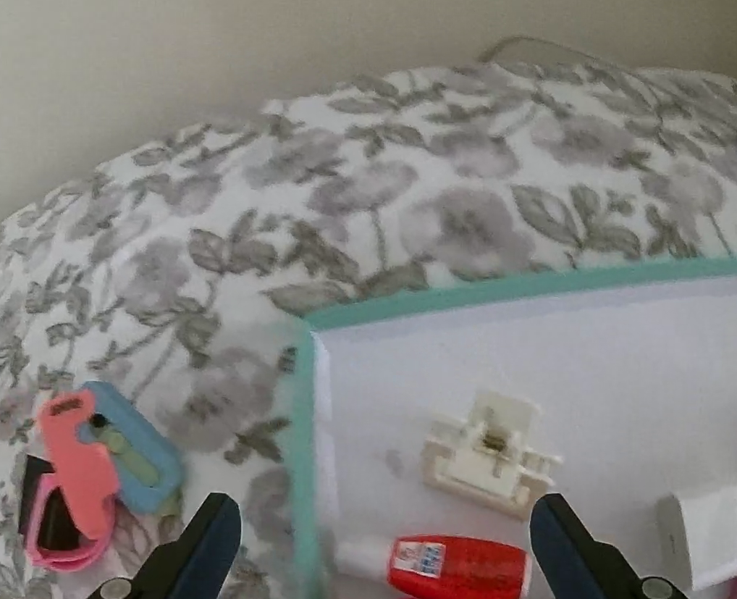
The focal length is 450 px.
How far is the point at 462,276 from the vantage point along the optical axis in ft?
0.751

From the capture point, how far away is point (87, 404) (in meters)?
0.179

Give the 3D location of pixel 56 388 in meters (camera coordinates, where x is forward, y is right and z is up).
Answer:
(0.262, -0.228, -0.053)

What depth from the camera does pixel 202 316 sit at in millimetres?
248

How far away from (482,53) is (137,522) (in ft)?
1.547

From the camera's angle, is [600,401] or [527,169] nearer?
[600,401]

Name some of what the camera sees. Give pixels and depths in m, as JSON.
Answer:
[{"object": "red glue bottle", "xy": [452, 569], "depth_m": 0.136}, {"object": "teal-rimmed white tray", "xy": [305, 434], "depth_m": 0.176}, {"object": "white charger plug", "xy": [715, 529], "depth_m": 0.112}, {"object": "white clip", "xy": [490, 453], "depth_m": 0.137}]

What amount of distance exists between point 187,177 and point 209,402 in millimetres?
218

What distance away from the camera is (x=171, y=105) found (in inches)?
16.38

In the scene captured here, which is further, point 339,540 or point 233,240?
point 233,240

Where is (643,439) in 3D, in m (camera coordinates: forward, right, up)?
(0.163, 0.122, -0.057)

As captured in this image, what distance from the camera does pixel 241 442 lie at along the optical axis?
20.8 cm

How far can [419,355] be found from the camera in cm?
20.9

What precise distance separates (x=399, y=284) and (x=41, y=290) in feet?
1.106

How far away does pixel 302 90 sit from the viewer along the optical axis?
38.7 cm

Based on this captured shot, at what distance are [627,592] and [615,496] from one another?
0.111 meters

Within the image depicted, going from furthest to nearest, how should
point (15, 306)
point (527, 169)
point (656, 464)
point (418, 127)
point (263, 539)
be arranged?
point (15, 306), point (418, 127), point (527, 169), point (263, 539), point (656, 464)

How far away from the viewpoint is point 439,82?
348 millimetres
